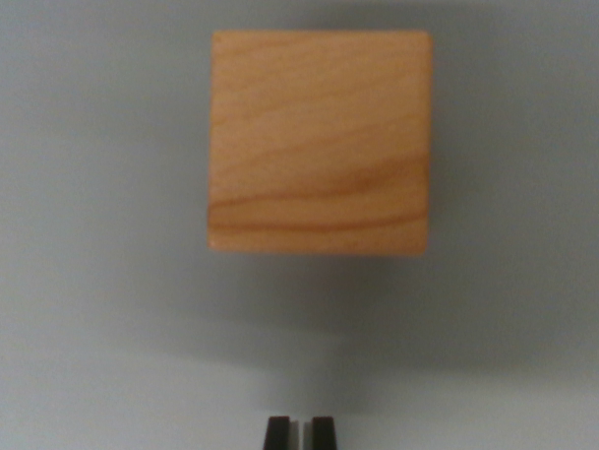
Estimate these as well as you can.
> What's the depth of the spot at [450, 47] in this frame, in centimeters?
The camera is 16.0 cm from the spot at [450, 47].
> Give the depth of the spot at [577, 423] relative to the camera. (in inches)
Maybe 6.2 in.
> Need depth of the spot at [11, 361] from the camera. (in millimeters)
165 mm from the camera.
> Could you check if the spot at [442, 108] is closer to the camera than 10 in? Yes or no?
Yes.
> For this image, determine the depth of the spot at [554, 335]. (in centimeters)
About 15.8 cm.
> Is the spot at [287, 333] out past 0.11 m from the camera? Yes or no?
Yes.
